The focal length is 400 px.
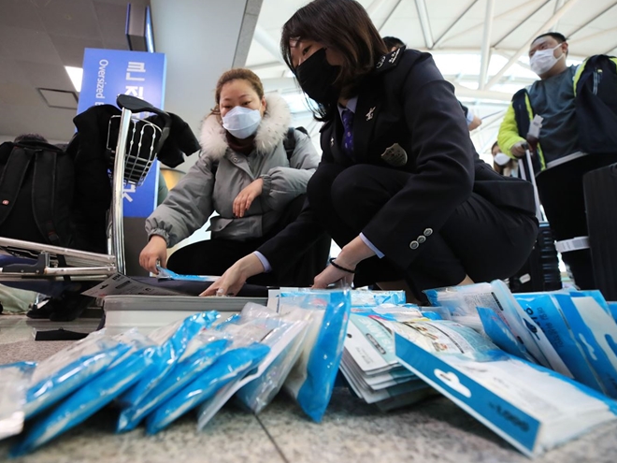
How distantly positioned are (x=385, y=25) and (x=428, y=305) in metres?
4.68

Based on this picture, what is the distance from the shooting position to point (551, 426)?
0.27 meters

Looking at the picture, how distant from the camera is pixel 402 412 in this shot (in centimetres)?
36

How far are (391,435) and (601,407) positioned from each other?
167 millimetres

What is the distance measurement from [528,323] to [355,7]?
0.71 metres

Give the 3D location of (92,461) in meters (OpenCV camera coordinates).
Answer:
(-0.14, 0.15, 0.25)

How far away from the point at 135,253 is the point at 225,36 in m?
1.92

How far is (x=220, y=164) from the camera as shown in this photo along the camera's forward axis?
4.41 feet

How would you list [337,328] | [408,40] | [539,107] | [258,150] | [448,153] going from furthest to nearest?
[408,40] > [539,107] > [258,150] > [448,153] > [337,328]

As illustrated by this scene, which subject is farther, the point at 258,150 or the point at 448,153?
the point at 258,150

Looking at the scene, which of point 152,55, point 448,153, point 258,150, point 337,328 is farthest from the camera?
point 152,55

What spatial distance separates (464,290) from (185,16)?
307 centimetres

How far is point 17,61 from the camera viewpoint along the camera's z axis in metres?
3.59

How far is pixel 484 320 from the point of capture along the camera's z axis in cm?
46

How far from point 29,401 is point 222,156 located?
1.15 metres

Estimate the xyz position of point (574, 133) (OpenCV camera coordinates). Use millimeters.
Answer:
(988, -365, 1475)

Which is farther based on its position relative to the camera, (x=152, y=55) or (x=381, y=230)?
(x=152, y=55)

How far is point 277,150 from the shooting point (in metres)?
1.34

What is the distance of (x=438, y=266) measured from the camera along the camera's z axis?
828 millimetres

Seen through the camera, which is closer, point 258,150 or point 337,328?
point 337,328

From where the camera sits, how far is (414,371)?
0.34 metres

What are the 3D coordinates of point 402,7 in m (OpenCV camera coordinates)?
(1.03, -2.46, 4.36)

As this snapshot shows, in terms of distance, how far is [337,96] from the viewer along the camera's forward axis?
91cm
